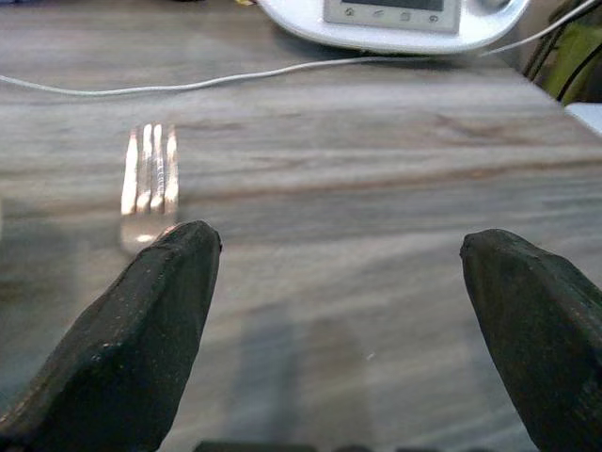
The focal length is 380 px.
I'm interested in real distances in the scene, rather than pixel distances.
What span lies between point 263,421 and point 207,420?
0.017 meters

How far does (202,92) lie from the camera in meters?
0.278

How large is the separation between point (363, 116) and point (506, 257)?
20.5cm

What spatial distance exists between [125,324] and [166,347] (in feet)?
0.038

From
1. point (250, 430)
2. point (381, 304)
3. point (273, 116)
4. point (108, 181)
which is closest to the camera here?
point (250, 430)

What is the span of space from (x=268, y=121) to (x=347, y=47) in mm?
171

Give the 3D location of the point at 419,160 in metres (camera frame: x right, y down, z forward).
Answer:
(0.075, -0.036, 0.233)

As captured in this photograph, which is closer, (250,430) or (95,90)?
(250,430)

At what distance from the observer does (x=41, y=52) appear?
30.8 cm

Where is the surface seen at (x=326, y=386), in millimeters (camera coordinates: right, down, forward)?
(9, 55, 125)

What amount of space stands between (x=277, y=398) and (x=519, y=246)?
84 mm

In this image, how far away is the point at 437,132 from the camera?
26.4 centimetres

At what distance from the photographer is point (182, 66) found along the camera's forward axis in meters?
0.312

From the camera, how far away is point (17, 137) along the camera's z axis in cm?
21.5

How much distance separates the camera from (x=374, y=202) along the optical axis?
0.199 meters

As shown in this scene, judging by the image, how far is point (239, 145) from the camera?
0.229 m

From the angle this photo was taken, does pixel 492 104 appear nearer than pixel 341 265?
No

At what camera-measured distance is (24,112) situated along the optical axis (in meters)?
0.236

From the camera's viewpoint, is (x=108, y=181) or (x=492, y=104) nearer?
(x=108, y=181)

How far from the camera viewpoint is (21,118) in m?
0.230

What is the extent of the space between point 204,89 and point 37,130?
11.2 centimetres

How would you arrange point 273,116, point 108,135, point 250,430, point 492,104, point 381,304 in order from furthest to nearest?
point 492,104
point 273,116
point 108,135
point 381,304
point 250,430

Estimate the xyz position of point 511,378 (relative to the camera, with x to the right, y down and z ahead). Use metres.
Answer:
(0.045, 0.034, 0.080)
